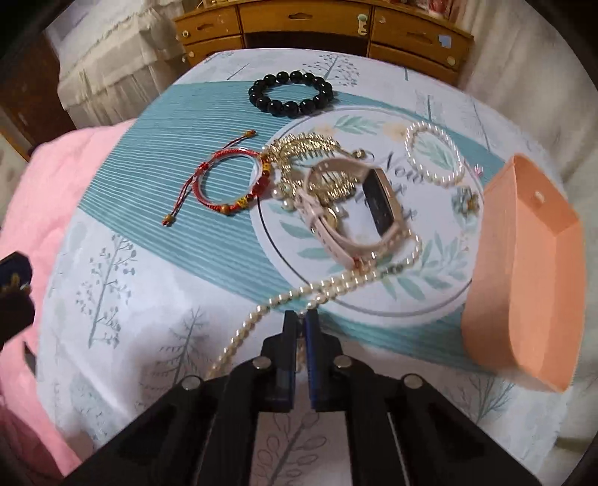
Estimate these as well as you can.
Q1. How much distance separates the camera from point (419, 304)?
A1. 131 mm

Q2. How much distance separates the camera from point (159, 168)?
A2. 180 mm

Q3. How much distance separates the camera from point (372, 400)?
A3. 60 mm

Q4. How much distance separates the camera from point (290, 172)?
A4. 162 mm

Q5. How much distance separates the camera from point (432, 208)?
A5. 153 mm

